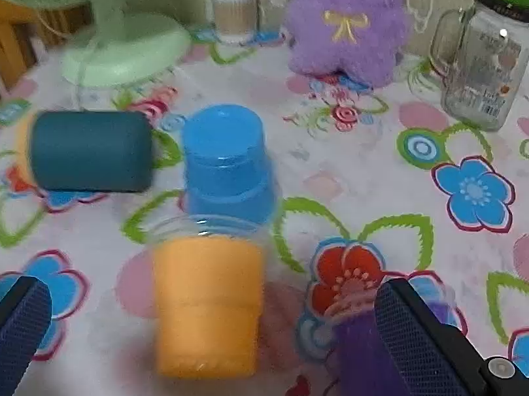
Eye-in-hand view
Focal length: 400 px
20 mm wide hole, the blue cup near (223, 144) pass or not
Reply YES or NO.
NO
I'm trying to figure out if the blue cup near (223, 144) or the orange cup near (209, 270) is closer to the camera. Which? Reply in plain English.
Between the blue cup near (223, 144) and the orange cup near (209, 270), the one more in the foreground is the orange cup.
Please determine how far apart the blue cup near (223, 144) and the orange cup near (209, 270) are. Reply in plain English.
The blue cup near (223, 144) and the orange cup near (209, 270) are 8.1 cm apart.
